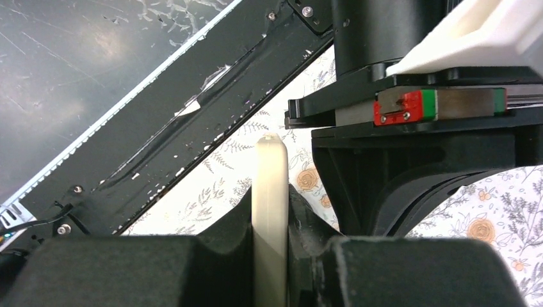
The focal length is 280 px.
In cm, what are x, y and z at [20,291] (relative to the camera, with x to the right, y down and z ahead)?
(-2.8, 1.5, 3.1)

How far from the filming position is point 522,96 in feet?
0.27

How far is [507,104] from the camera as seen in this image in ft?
0.27

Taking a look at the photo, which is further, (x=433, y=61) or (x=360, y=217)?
(x=360, y=217)

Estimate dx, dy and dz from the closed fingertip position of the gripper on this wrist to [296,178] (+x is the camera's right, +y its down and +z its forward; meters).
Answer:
(0.031, 0.011, 0.229)

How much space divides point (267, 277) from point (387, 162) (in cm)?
6.2

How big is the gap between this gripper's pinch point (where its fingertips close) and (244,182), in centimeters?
23.1

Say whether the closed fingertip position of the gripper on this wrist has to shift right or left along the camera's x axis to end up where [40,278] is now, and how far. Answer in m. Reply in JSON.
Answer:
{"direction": "left", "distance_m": 0.026}

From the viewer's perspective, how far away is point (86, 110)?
372 mm

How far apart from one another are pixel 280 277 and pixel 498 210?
43.3cm

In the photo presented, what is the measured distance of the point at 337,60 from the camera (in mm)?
125

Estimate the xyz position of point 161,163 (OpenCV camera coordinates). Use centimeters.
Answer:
(-15.3, 0.9, 37.3)

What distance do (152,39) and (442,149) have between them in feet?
1.32

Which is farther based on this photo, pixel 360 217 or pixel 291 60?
pixel 291 60

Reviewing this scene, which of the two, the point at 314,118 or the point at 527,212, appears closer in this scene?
the point at 314,118

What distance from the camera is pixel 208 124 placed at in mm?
377

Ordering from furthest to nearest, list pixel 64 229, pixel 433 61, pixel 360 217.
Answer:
1. pixel 64 229
2. pixel 360 217
3. pixel 433 61

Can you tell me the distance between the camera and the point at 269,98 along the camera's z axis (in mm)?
384

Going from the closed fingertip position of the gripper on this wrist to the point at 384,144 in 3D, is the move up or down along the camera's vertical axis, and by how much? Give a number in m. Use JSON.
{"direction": "up", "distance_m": 0.023}

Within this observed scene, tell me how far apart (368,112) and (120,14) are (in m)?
0.42

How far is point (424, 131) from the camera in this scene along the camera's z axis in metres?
0.07

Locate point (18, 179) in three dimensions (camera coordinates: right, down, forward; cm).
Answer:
(-34.2, 3.0, 36.6)

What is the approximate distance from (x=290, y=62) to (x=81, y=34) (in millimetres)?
290

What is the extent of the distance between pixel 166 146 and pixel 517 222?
0.50m

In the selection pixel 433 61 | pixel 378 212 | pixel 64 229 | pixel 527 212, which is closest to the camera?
pixel 433 61

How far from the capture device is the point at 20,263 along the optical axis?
334mm

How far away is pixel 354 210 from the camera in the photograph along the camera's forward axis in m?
0.15
